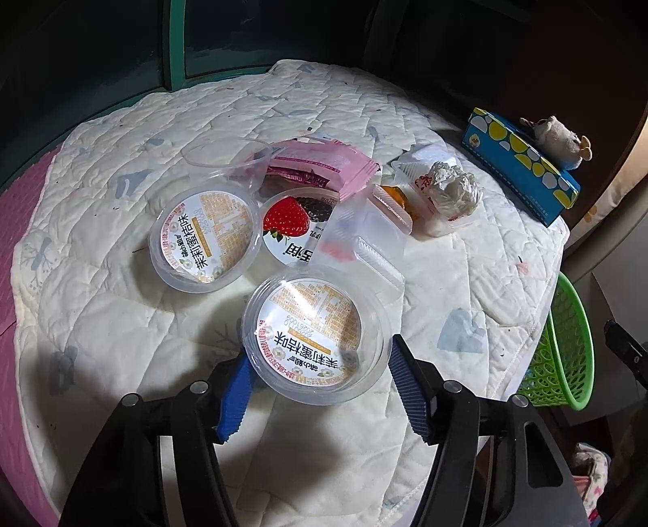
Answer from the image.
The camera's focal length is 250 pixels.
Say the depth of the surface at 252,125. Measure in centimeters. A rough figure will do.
Approximately 28cm
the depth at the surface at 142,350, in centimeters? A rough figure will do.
Approximately 12cm
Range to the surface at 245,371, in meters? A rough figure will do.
Approximately 0.10m
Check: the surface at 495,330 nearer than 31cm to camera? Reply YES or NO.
YES
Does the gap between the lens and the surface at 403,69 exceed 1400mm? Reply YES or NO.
NO
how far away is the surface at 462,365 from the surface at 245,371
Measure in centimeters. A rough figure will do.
Approximately 14cm
